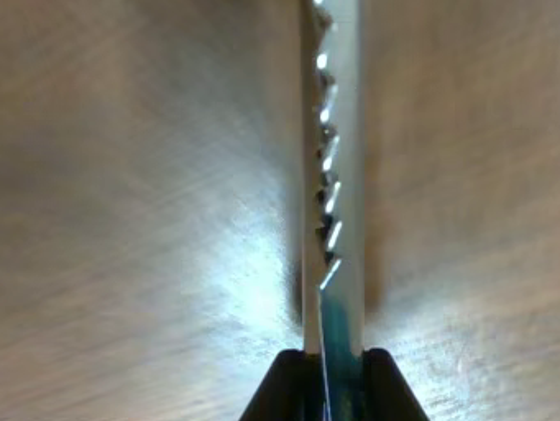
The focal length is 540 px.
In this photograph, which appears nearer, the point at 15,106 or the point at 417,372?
the point at 15,106

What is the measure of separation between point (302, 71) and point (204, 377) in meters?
0.072

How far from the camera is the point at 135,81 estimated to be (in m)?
0.072

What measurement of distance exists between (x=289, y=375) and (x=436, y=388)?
0.041m

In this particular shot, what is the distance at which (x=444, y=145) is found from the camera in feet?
0.236

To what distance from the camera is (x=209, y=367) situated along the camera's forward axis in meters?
0.111

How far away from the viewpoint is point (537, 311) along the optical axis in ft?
0.295

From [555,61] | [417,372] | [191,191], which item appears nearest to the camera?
[555,61]

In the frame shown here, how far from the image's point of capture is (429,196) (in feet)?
0.254

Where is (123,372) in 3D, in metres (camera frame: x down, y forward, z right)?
(0.033, 0.116, -0.032)

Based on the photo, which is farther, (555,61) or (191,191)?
(191,191)

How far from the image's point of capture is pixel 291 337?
10.2 cm

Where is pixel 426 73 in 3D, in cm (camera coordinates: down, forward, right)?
(-1.7, 6.6, 1.9)

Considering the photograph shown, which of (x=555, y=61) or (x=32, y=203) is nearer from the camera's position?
(x=555, y=61)

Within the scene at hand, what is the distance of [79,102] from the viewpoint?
0.247ft

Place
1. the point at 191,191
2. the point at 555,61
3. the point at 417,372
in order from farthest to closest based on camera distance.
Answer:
1. the point at 417,372
2. the point at 191,191
3. the point at 555,61

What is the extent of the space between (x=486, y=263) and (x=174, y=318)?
57mm

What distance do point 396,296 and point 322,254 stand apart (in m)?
0.016

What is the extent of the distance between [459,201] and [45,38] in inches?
2.37

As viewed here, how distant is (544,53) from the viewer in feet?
0.202

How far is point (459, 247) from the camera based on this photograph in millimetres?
83

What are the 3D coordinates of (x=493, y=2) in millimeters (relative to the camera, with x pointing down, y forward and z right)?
(-24, 59, 25)
